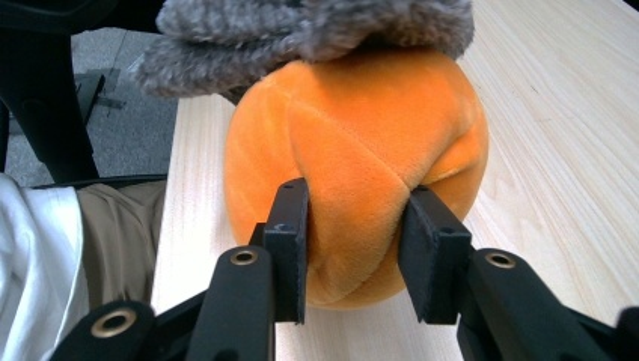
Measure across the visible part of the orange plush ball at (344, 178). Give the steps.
Real size ≈ 8.9 cm
Endpoints: (226, 178), (481, 178)
Apparent size = 481 - 226 = 255 px
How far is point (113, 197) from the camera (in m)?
0.317
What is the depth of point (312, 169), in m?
0.090
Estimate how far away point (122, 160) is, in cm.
105.8
